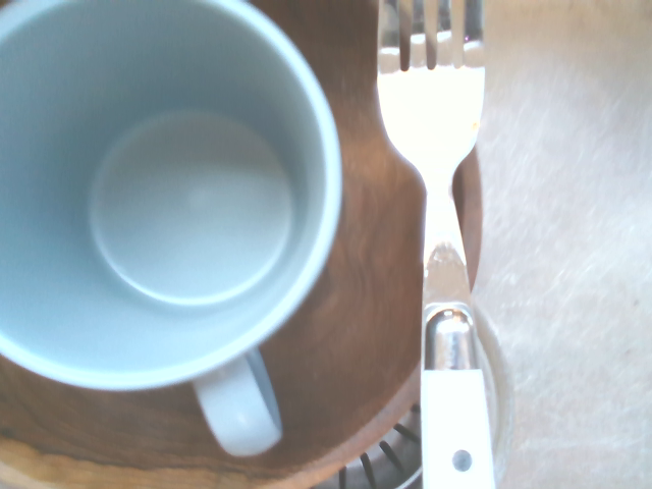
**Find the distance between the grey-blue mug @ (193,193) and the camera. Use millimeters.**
185 mm

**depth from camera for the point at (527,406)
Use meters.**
0.210 m

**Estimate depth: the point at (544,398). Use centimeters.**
21.0 cm

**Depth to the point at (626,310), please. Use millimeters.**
210 mm

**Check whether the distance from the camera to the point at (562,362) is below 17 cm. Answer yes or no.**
No

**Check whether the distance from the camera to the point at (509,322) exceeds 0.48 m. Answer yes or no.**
No

